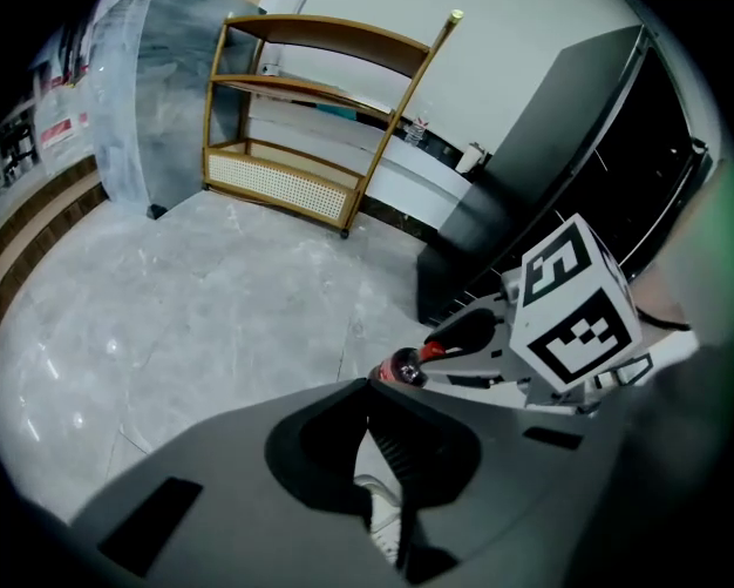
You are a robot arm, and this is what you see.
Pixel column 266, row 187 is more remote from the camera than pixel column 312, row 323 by 4.7 inches.
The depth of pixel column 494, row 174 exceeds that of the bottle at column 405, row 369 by 8.4 inches.
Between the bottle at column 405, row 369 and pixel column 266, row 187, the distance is 29.2 inches.
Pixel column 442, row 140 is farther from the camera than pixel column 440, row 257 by 5.3 inches.
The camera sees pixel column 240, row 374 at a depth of 11.6 inches.
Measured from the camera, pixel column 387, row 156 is 26.9 inches away.
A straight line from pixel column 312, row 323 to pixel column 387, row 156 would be 30.7 inches long.
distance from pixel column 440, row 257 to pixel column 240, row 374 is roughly 26.3 inches
